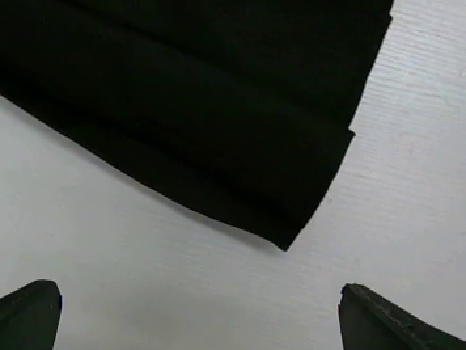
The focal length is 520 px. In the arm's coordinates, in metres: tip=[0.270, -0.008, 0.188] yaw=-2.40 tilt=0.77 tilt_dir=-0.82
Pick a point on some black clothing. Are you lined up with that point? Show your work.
Black clothing: pixel (174, 62)
Where the gripper would land if it went straight down: (211, 230)
Error right in the image: about -0.019 m
Error up in the image: about 0.095 m
Image right, in the arm's axes = (cos(yaw), sin(yaw)) = (cos(-2.40), sin(-2.40)) = (-0.737, -0.675)
Image up, in the arm's axes = (-sin(yaw), cos(yaw)) = (0.675, -0.737)
Move = error right * image right + error up * image up = -0.019 * (-0.737, -0.675) + 0.095 * (0.675, -0.737) = (0.078, -0.057) m
Goal = tip + move = (0.270, -0.008) + (0.078, -0.057) = (0.348, -0.065) m
Distance to move = sqrt(0.078^2 + (-0.057)^2) = 0.097 m
Lined up (within 0.02 m)? 0.097 >= 0.02, so no
